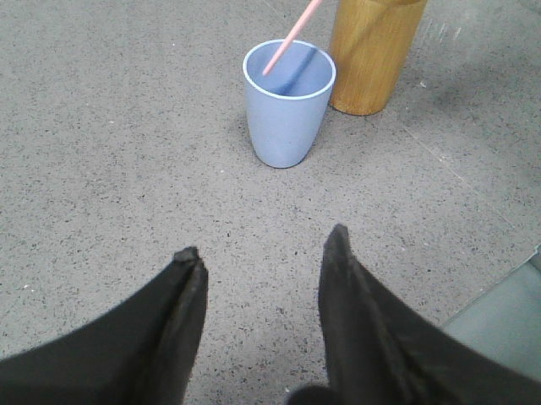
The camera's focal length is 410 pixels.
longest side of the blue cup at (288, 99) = 11.2 cm.
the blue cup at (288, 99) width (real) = 6.9 cm.
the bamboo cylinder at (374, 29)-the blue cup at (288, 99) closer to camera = The blue cup.
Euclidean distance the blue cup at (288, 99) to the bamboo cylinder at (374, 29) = 12.9 cm.
